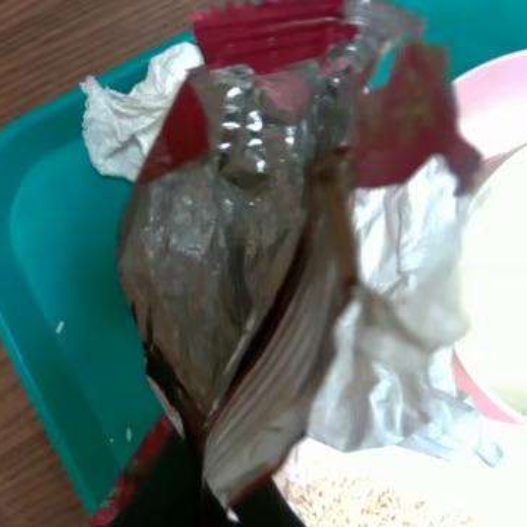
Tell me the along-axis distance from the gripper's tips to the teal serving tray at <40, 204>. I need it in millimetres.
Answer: 121 mm
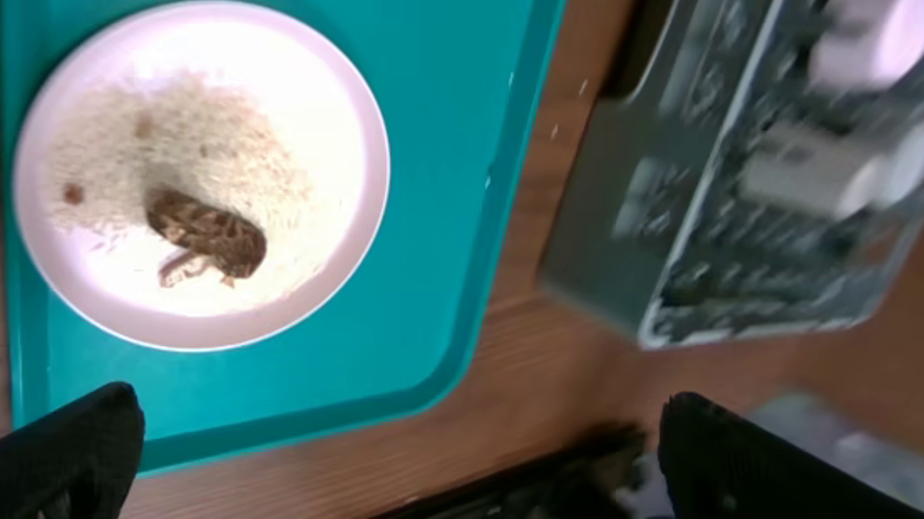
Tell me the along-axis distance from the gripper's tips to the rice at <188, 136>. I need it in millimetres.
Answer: 185 mm
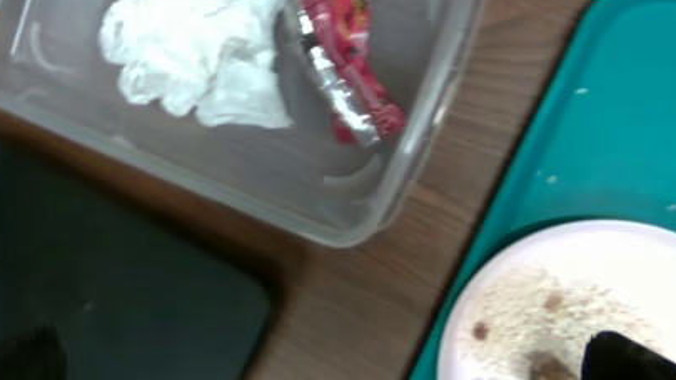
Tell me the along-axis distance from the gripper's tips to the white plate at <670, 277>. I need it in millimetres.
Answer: 175 mm
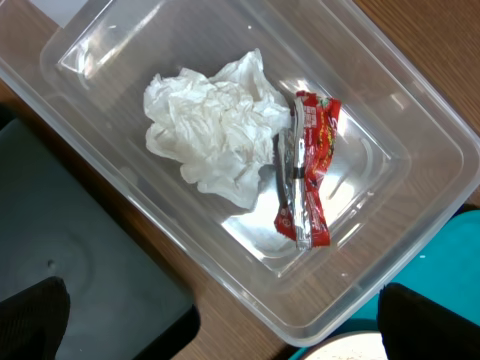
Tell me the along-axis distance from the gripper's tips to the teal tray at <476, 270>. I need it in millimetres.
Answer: 181 mm
